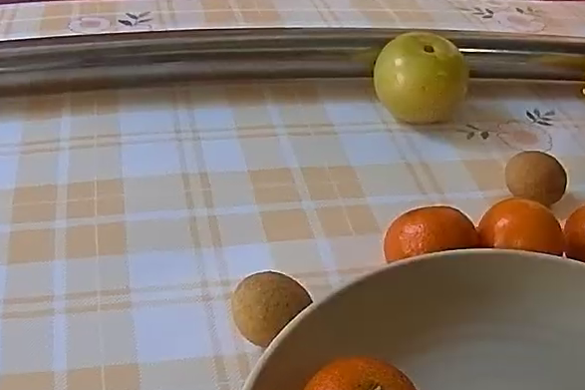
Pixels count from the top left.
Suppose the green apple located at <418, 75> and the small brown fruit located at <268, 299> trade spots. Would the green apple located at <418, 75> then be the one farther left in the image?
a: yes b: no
a
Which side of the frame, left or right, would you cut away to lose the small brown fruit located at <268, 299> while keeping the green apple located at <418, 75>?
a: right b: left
b
